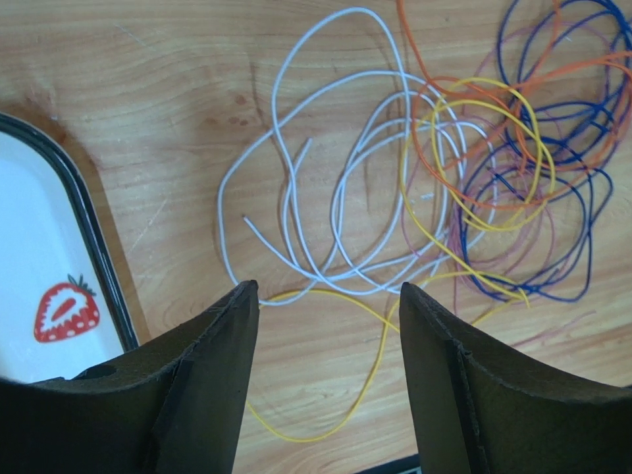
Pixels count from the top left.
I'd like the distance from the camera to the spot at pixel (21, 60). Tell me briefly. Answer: 19.6 cm, roughly.
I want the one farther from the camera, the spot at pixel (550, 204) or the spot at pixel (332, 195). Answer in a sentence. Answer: The spot at pixel (550, 204) is deeper.
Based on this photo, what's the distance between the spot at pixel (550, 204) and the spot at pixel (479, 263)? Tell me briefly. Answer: Roughly 6.5 cm in a straight line.
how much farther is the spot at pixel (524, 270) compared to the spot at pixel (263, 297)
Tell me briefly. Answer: 4.4 cm farther.
